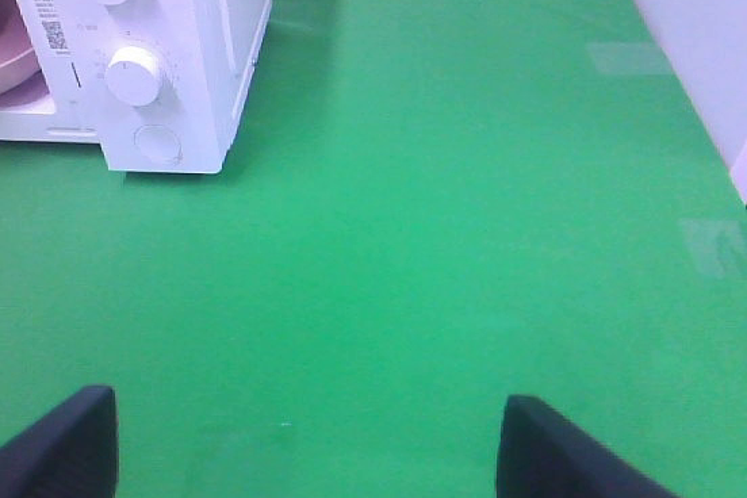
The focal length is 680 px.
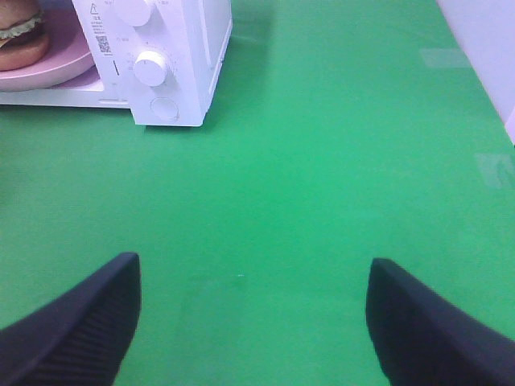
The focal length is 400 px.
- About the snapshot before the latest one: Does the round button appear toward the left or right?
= left
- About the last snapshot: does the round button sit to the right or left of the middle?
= left
